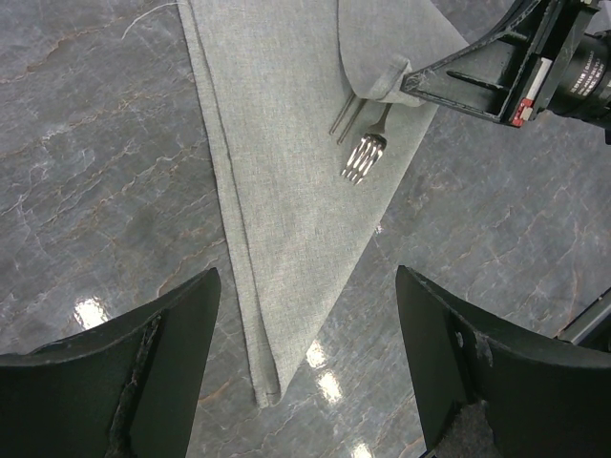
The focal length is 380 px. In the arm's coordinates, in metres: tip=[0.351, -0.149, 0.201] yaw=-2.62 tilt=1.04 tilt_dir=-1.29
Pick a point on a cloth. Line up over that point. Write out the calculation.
Cloth: pixel (274, 88)
Going straight down, the gripper lands at: (226, 274)
Offset right in the picture ≈ 0.040 m
Offset up in the picture ≈ 0.174 m
Picture right, in the arm's axes = (cos(yaw), sin(yaw)) = (cos(-2.62), sin(-2.62)) = (-0.867, -0.498)
Picture up, in the arm's axes = (-sin(yaw), cos(yaw)) = (0.498, -0.867)
Move = offset right * picture right + offset up * picture up = 0.040 * (-0.867, -0.498) + 0.174 * (0.498, -0.867) = (0.052, -0.171) m
Goal = tip + move = (0.351, -0.149) + (0.052, -0.171) = (0.403, -0.320) m
Distance to move = sqrt(0.052^2 + (-0.171)^2) = 0.179 m
Lined up before the move (within 0.02 m)? 0.179 >= 0.02, so no
